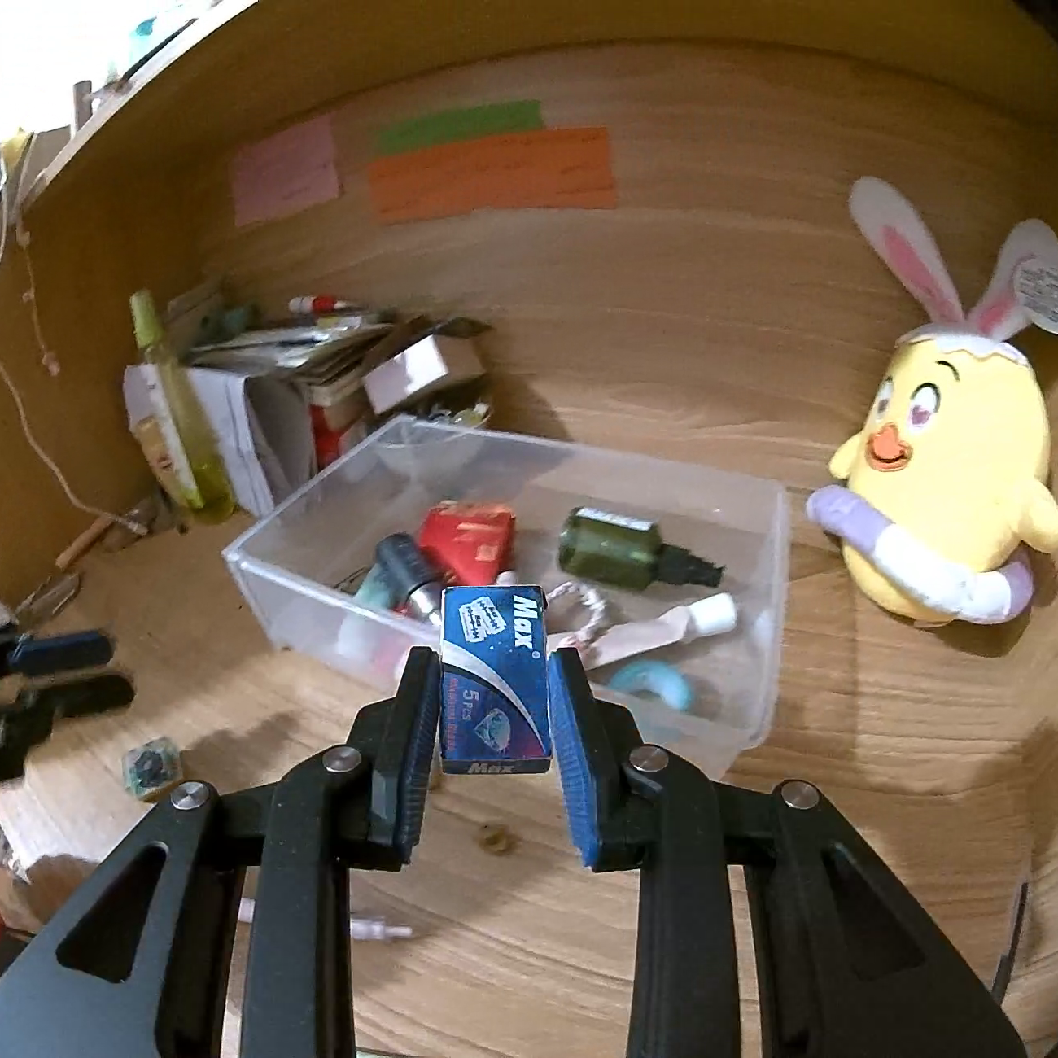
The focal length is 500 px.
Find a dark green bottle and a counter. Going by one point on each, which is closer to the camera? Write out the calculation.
Dark green bottle: pixel (612, 548), depth ~ 27.2 cm
Counter: pixel (864, 774), depth ~ 17.3 cm
Compare the depths: 17.3 < 27.2
Answer: counter
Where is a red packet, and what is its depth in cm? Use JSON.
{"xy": [469, 534], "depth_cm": 30.7}
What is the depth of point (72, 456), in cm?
37.6
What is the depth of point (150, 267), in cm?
39.8
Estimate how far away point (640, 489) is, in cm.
28.4
